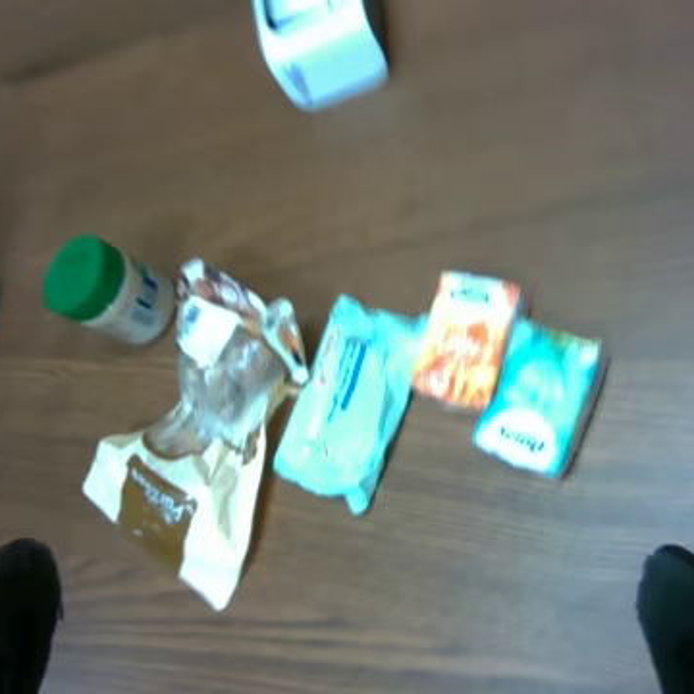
Only counting the approach direction, the teal pack at [351, 403] is forward of the fingertip plane by 27.5 centimetres.
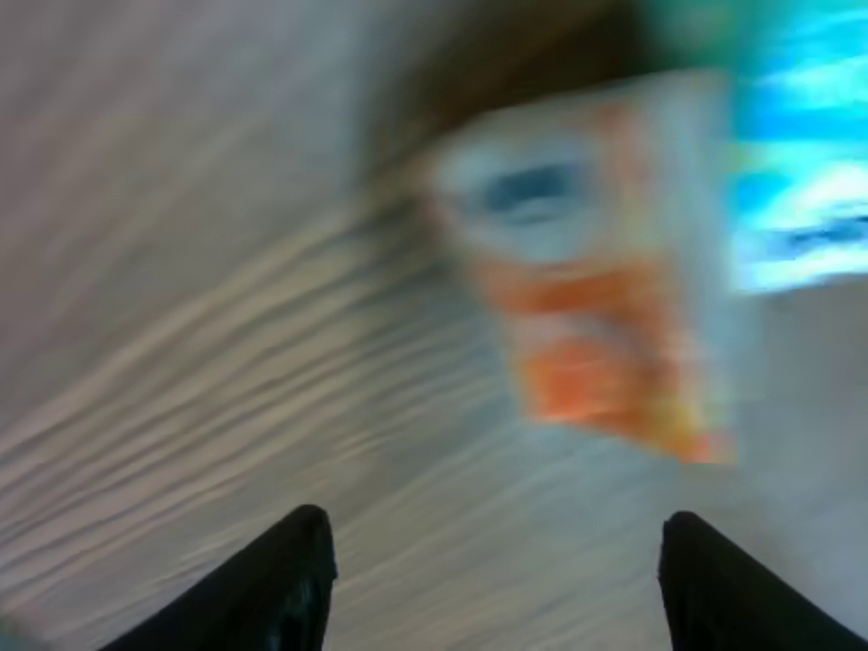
Only counting the approach direction, the orange-and-white Kleenex tissue pack is forward of the fingertip plane by 2.9 centimetres.
